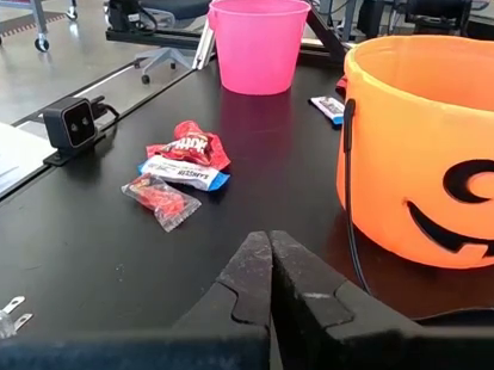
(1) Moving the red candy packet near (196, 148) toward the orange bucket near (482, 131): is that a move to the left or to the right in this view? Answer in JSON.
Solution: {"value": "right"}
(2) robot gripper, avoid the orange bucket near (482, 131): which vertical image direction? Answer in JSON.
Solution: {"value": "down"}
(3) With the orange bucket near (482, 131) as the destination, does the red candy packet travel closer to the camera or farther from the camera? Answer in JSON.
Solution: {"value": "closer"}
